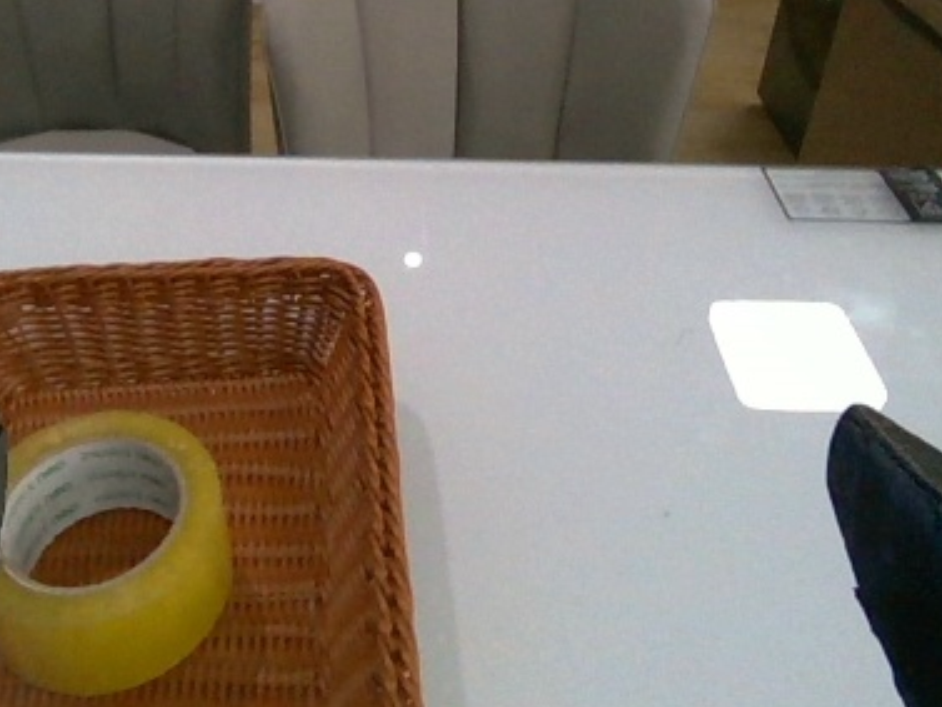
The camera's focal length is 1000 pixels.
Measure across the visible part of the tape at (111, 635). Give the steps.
Actual size ~ 12.1 cm
Edge pixels: (96, 692), (135, 412)
Size in pixels = sqrt((135 - 96)**2 + (692 - 412)**2) = 283 px
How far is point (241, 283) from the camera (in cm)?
56.0
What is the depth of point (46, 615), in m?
0.382
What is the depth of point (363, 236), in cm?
72.1
